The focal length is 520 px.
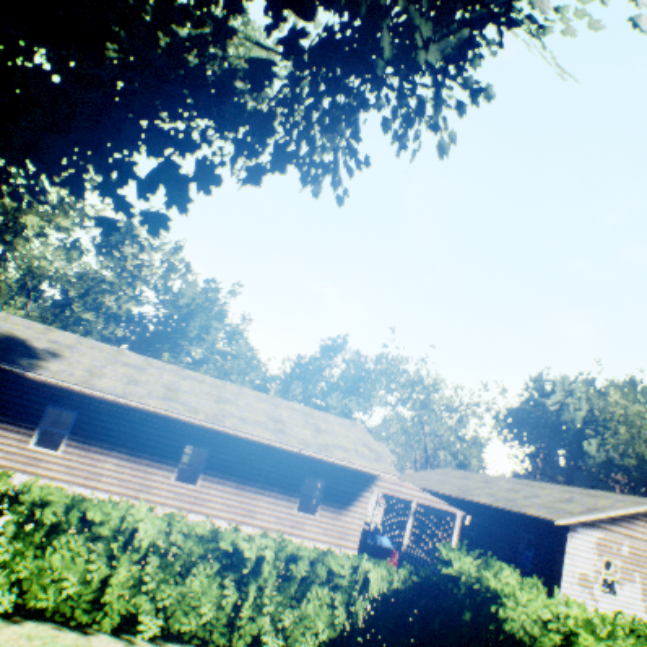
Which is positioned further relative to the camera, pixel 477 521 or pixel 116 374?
pixel 477 521

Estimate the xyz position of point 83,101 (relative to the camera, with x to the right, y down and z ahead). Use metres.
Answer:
(-4.66, -4.40, 10.75)

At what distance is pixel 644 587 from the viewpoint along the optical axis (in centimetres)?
2277

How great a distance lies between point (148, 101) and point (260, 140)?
2471 millimetres

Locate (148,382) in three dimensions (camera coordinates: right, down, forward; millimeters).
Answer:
(-7048, 2419, 22341)

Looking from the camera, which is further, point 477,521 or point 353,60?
point 477,521

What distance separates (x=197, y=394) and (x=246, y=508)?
5.25 m

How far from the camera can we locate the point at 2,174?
11.2 meters

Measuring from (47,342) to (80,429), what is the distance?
15.8ft

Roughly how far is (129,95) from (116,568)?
938cm

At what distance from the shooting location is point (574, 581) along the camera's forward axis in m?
21.8

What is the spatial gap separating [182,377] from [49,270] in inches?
1593

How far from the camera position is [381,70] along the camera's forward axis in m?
7.43

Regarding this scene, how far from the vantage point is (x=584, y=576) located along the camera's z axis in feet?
72.2

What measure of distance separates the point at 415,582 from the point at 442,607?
86cm

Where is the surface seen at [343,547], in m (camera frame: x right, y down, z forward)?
(0.97, 9.38, 22.05)

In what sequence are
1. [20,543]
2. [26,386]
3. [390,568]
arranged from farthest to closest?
[26,386] > [390,568] > [20,543]

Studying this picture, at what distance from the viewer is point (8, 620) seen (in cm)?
1010

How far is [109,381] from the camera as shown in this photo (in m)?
20.8

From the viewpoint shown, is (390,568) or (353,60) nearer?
(353,60)

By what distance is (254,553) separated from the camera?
36.1ft

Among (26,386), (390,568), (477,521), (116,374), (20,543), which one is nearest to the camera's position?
(20,543)

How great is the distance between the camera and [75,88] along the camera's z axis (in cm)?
1061
